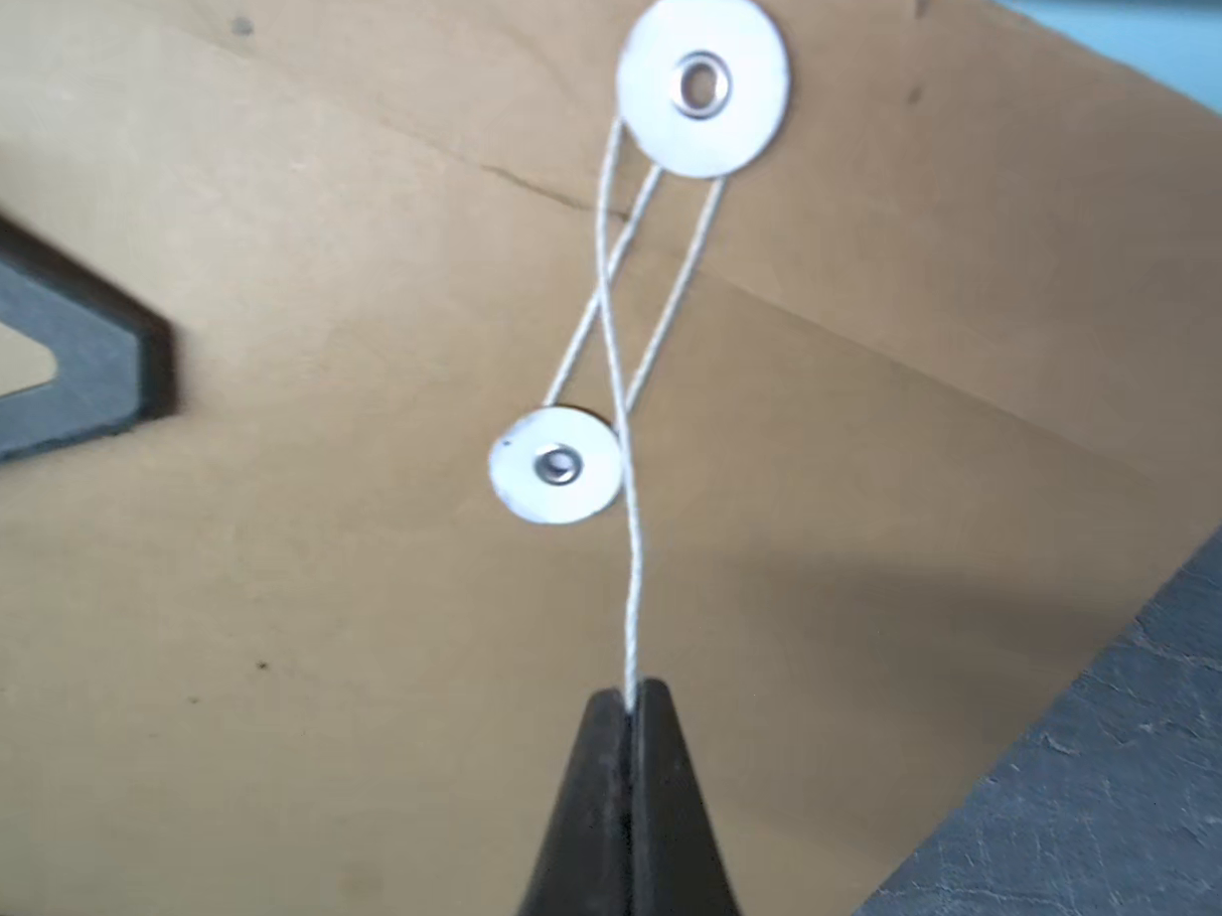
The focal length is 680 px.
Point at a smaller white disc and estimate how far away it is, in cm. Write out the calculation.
Position in the image: (558, 454)
Edge pixels: (489, 465), (620, 465)
Size in the image = 620 - 489 = 131 px
Physical size ~ 2.3 cm
Distance from the camera = focal length * physical size / size in the image = 680 * 2.3 / 131 = 11.9 cm
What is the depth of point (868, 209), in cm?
10.0
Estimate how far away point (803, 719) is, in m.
0.14
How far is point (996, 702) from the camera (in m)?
0.13
